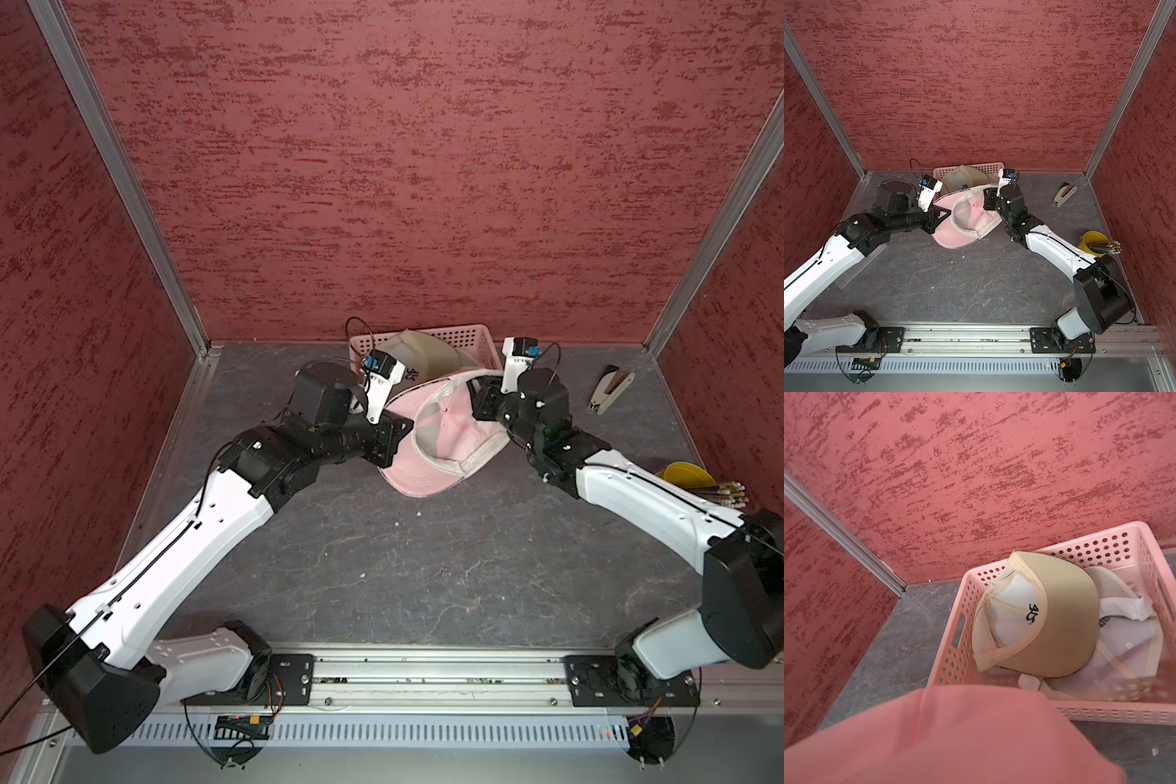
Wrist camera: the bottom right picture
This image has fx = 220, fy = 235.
Along the gripper's pointing direction, the beige-and-white cap seen at (1050, 622) lies ahead of the fingertips by 0.225 m.
To reach the beige-and-white cap seen at (1050, 622), the hand has to go right.
